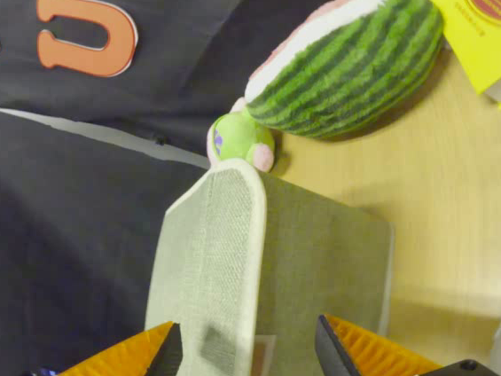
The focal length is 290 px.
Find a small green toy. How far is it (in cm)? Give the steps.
Pixel: (240, 139)
Edges: (209, 128), (272, 137)
Apparent size = sqrt((272 - 209)^2 + (137 - 128)^2) = 64 px
Real size ≈ 10.7 cm
Distance = focal length * real size / apparent size = 290 * 10.7 / 64 = 48.5 cm
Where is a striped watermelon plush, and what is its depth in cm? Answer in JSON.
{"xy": [343, 70], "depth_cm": 22.7}
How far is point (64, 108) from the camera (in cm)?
77.4
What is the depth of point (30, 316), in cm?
76.1
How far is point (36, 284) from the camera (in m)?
0.795
